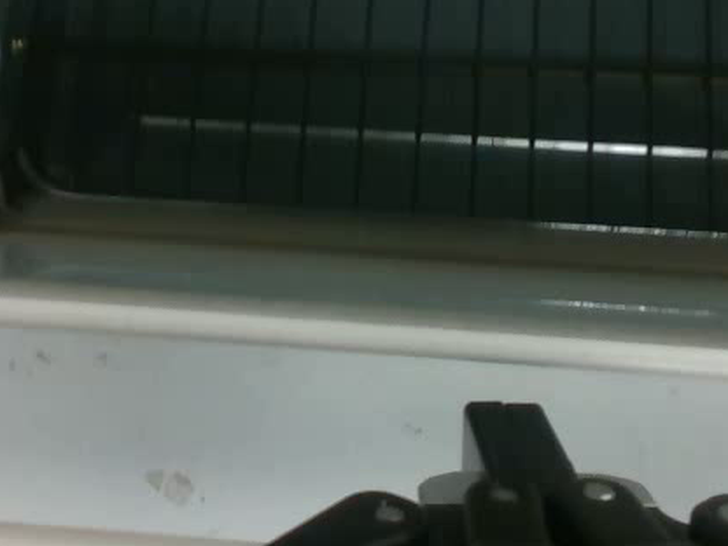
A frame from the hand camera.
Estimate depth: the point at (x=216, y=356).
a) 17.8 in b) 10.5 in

a)

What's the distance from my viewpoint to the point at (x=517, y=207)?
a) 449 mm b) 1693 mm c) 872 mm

a)

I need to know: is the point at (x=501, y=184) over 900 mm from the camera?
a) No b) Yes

a)

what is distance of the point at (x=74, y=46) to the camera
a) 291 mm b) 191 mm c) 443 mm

c)

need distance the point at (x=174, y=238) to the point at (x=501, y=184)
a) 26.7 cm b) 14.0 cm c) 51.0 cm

b)

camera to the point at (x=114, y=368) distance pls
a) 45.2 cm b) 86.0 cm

a)

